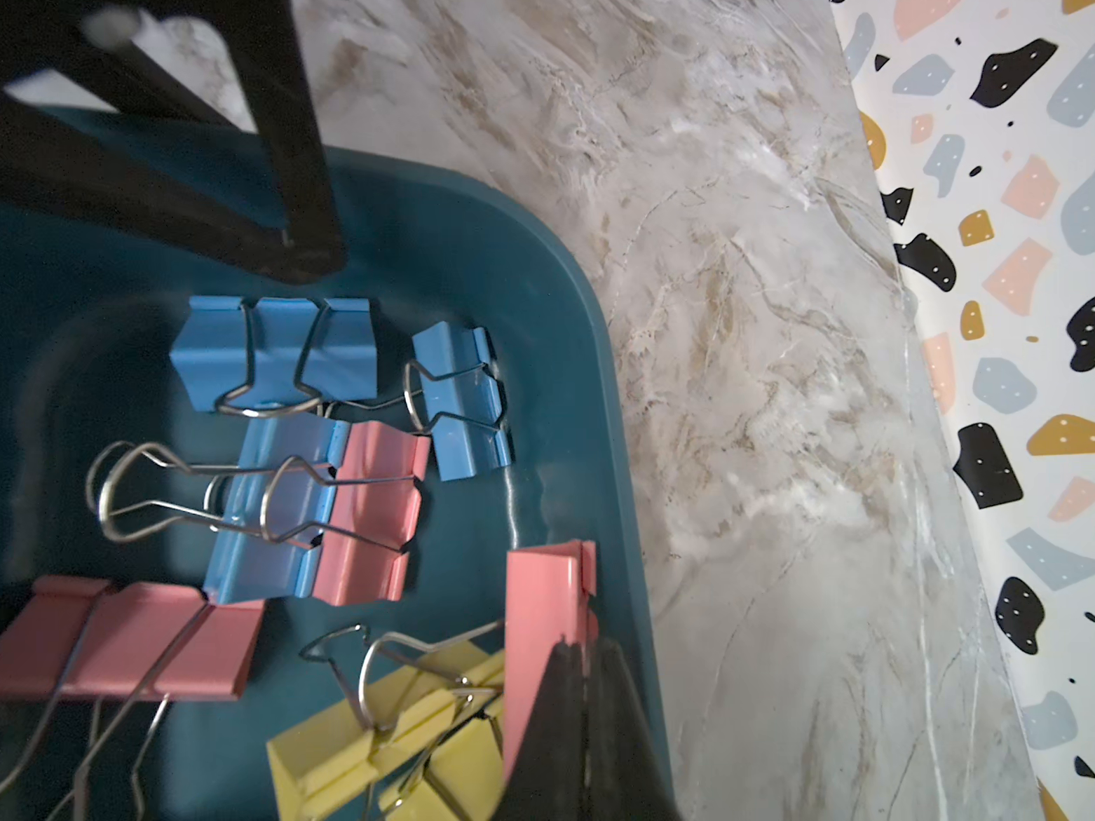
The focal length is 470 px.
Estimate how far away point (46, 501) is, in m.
0.12
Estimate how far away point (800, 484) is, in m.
0.26
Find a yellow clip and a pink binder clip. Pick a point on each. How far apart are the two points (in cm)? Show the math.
Yellow clip: at (328, 758), depth ≈ 12.9 cm
Pink binder clip: at (132, 623), depth ≈ 12.3 cm
Difference across the image ≈ 6.1 cm
Depth difference = 12.9 − 12.3 = 0.6 cm
Straight-line distance = √(difference across the image² + depth difference²) = √(6.1² + 0.6²) = 6.1 cm
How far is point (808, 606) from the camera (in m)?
0.25
